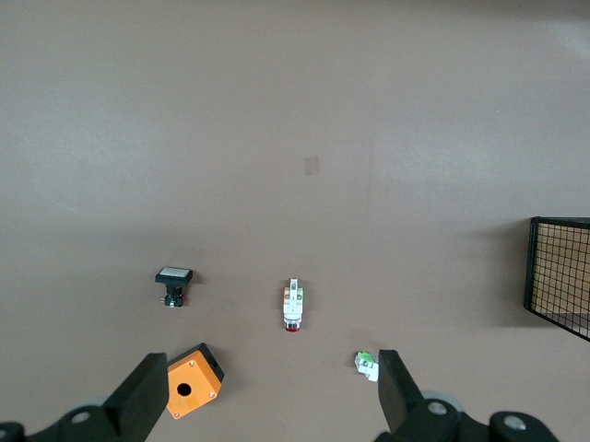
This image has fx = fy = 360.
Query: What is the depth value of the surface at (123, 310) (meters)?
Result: 0.595 metres
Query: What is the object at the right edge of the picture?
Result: A black wire mesh basket
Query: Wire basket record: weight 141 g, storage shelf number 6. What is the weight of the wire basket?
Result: The wire basket weighs 141 g.
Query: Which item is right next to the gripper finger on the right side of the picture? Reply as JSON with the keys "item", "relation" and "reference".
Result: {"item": "small white and green object", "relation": "next to", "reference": "right gripper finger"}
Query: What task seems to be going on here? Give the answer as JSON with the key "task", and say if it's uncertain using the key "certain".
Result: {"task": "picking up small objects from the surface, perhaps to put them in a container", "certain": false}
